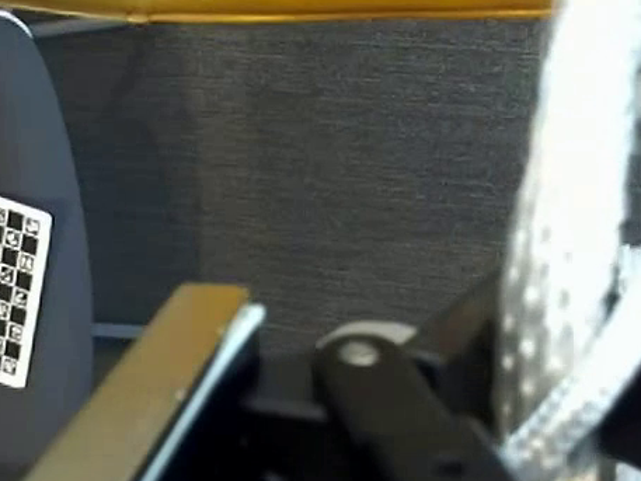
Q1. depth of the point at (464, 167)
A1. 142 cm, roughly.

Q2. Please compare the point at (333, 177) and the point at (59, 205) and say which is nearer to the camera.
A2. The point at (59, 205) is in front.

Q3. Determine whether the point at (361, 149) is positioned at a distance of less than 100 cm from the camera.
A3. No

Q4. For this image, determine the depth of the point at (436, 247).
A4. Roughly 147 cm from the viewpoint.

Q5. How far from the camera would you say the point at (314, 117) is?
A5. The depth is 147 cm.

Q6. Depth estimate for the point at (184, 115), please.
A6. About 153 cm.

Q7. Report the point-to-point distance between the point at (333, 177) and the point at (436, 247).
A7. Roughly 18 cm.

